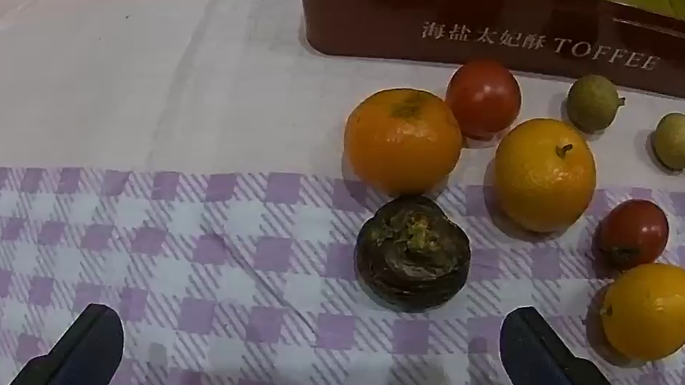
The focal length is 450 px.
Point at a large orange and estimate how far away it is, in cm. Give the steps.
Location: (403, 136)
Endpoints: (344, 142), (461, 142)
Size in pixels = 461 - 344 = 117 px
Actual size: about 3.9 cm
Depth = focal length * actual size / size in pixels = 450 * 3.9 / 117 = 15.0 cm
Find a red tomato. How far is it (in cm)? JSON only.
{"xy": [633, 235], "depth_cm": 12.8}
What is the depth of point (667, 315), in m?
0.106
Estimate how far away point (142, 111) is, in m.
0.198
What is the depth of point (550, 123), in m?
0.143
